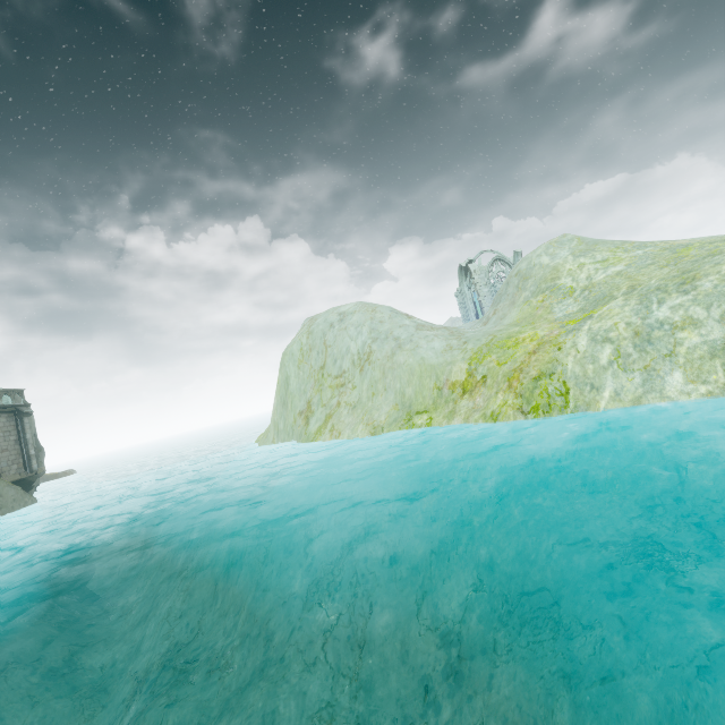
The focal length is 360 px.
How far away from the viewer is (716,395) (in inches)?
351

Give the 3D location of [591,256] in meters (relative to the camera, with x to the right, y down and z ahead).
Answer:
(10.75, -4.96, 16.98)

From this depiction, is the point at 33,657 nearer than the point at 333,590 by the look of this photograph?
No

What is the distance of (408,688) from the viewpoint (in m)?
8.86

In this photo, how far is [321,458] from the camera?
17969 mm

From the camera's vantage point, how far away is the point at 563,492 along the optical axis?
973cm

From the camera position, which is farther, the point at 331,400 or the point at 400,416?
the point at 331,400

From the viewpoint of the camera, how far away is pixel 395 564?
1147 cm

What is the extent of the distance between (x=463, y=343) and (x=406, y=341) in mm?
3290

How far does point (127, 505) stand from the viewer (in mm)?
30281

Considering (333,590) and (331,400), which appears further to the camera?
(331,400)

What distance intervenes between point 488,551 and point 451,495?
227cm

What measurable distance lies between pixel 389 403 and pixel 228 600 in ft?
35.1

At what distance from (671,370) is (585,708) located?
823 cm

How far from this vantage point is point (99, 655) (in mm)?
16562

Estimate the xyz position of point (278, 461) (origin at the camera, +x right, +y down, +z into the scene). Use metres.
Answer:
(-5.51, 6.47, 23.67)

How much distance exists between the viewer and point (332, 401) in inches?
831

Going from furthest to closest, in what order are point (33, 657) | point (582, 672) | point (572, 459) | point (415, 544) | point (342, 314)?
point (342, 314), point (33, 657), point (415, 544), point (572, 459), point (582, 672)

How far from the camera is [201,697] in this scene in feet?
36.3

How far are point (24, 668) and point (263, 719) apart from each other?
13250 millimetres

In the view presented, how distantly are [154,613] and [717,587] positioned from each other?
2081 centimetres

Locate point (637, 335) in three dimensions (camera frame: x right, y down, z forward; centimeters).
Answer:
(837, -81, 1105)

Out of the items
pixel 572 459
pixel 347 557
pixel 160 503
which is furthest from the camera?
pixel 160 503
